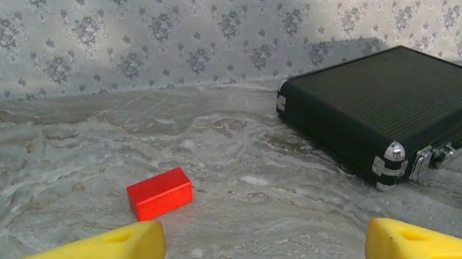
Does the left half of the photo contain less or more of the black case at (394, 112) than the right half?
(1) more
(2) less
2
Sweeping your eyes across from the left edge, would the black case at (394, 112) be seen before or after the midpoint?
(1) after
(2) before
1
